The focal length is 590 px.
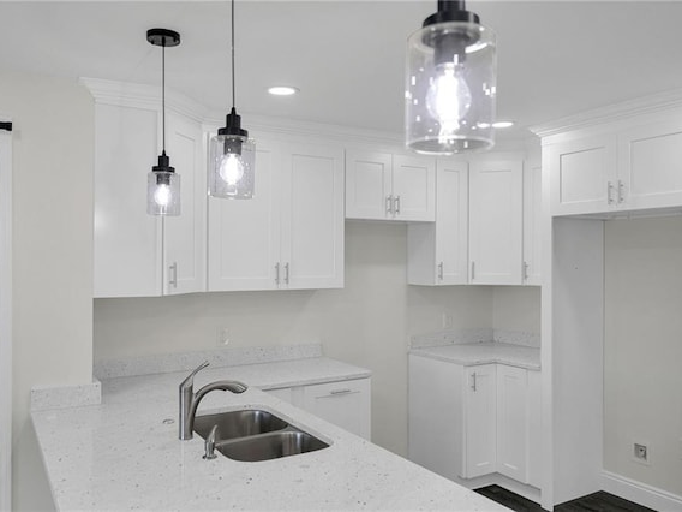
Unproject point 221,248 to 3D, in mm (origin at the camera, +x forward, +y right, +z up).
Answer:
(3521, -716, 47)

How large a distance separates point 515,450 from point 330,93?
8.92ft

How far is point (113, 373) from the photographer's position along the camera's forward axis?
3485 mm

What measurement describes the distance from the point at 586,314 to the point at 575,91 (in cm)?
167

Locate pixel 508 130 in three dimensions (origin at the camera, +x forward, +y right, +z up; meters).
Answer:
(3.99, 1.13, 0.85)

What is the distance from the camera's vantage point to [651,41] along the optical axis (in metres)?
2.37

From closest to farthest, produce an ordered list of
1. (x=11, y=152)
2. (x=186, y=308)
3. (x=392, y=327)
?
(x=11, y=152) → (x=186, y=308) → (x=392, y=327)

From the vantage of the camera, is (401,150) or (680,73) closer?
(680,73)

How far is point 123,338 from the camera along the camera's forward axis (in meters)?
3.53

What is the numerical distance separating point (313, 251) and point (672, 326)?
2.36 m

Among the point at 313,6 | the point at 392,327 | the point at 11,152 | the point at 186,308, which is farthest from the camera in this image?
the point at 392,327

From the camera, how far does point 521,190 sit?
14.4 feet

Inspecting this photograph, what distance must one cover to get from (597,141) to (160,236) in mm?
2579

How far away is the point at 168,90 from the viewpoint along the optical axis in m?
3.02

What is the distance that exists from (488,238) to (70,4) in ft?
10.7

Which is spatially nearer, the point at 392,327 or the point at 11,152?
the point at 11,152

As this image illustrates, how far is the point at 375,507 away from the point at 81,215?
6.58 feet

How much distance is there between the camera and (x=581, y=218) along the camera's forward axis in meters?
3.94

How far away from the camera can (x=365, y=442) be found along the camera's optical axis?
225 cm

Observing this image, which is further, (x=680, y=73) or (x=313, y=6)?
(x=680, y=73)

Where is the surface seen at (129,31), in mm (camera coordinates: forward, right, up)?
(2255, -813, 859)

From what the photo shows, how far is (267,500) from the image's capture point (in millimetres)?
1729

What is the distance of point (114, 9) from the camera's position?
205 cm
